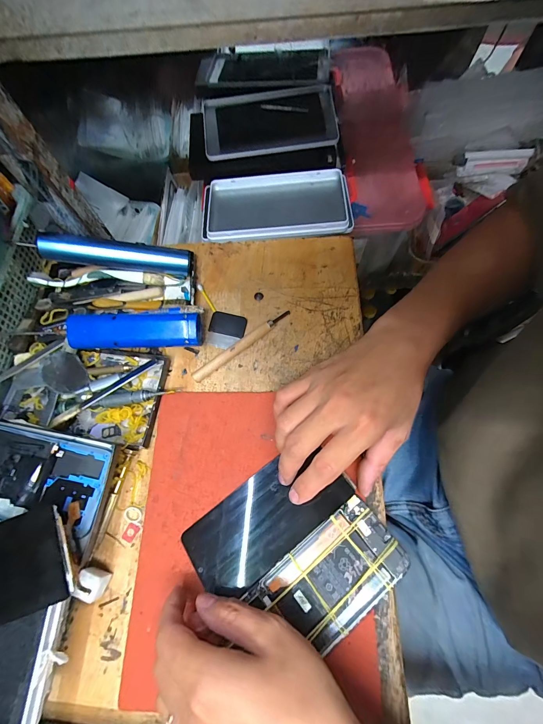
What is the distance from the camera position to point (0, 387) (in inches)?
12.73

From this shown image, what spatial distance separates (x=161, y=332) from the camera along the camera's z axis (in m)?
0.31

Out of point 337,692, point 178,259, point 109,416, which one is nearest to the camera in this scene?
point 337,692

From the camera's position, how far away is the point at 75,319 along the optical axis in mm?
306

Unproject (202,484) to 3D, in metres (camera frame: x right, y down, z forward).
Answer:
(-0.065, 0.114, 0.292)

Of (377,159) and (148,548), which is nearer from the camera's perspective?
(148,548)

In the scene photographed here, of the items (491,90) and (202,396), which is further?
(491,90)

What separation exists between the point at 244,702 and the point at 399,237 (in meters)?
0.51

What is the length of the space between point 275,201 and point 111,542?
0.45 meters

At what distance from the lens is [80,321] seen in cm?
30.5

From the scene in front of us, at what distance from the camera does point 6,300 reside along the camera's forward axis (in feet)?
1.06

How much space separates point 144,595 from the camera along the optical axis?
265mm

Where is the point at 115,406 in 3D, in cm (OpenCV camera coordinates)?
(-15.7, 4.5, 31.3)

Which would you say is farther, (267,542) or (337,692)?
(267,542)

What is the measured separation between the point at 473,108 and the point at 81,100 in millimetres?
675

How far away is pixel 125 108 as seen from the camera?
59.2 centimetres

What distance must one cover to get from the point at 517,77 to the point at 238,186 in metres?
0.39

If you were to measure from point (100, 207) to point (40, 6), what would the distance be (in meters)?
0.35

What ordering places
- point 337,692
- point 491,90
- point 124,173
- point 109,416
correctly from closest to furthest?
point 337,692 < point 109,416 < point 491,90 < point 124,173

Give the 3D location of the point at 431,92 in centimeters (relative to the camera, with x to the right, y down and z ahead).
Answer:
(22.9, -38.5, 44.5)

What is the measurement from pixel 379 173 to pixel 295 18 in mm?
287

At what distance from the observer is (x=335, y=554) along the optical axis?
0.26 metres

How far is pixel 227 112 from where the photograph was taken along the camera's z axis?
1.370 feet
